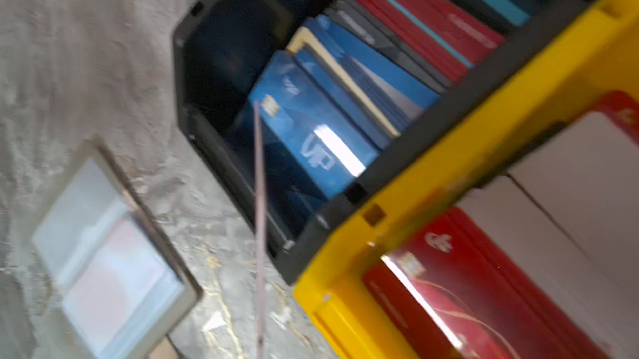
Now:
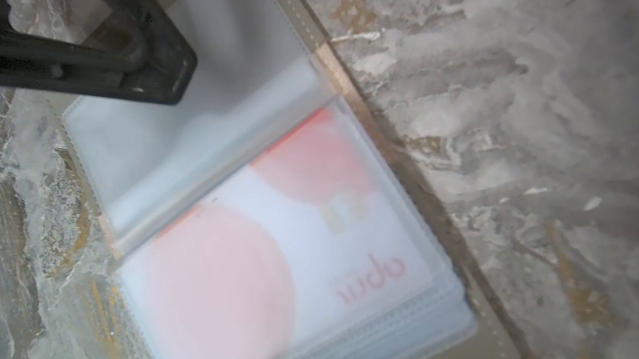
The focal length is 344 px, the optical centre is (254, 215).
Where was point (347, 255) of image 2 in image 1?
[137, 266]
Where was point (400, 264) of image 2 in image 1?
[152, 264]
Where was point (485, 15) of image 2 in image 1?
[171, 166]
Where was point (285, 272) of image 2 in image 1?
[119, 279]
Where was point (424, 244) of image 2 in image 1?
[158, 255]
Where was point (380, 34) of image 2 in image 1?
[142, 178]
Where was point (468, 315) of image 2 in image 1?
[176, 276]
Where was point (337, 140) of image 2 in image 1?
[128, 224]
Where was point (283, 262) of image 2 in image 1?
[118, 276]
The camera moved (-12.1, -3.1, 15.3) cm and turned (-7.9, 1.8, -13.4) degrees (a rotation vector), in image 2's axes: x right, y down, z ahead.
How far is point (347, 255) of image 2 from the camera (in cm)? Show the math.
Same point in image 1: (137, 266)
Lens distortion: small
With the camera's turn undone = (137, 266) rotated by (7.9, -1.8, 13.4) degrees = (122, 189)
Parallax in x = 122 - 347 = -225 px
Pixels from centre = 122 - 254 = -132 px
Depth = (focal length * move right - pixels from centre * move ahead) / parallax = (344 * (-12.1) - (-132) * 15.3) / (-225) = (-4162.4 - (-2019.6)) / (-225) = -2142.8 / (-225) = 9.5 cm
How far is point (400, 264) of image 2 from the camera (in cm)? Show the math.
Same point in image 1: (152, 264)
Lens distortion: small
With the camera's turn undone = (152, 264) rotated by (7.9, -1.8, 13.4) degrees = (138, 191)
Parallax in x = 138 - 400 = -262 px
Pixels from centre = 138 - 254 = -116 px
Depth = (focal length * move right - pixels from centre * move ahead) / parallax = (344 * (-12.1) - (-116) * 15.3) / (-262) = (-4162.4 - (-1774.8)) / (-262) = -2387.6 / (-262) = 9.1 cm
